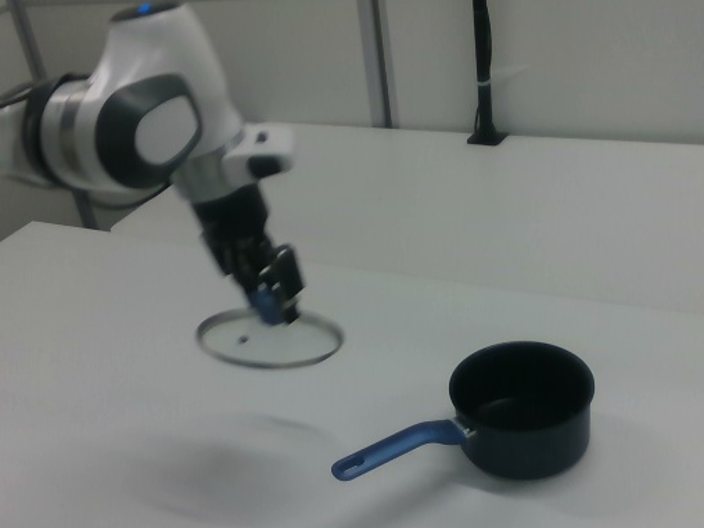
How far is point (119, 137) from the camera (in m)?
0.706
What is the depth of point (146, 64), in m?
0.733
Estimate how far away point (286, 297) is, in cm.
89.9
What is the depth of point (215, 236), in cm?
86.9
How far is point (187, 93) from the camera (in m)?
0.758
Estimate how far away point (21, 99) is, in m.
0.762
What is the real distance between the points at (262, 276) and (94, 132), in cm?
25.7
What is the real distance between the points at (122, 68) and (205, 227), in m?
0.194
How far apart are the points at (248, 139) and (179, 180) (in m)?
0.080
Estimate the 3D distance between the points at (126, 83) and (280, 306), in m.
0.302
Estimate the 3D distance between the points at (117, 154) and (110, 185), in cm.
3.6
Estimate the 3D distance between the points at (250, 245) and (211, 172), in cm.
9.9
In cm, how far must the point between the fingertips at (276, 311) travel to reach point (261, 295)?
3.2
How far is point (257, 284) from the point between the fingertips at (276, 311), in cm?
4.0
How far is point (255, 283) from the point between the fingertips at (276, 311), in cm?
4.1
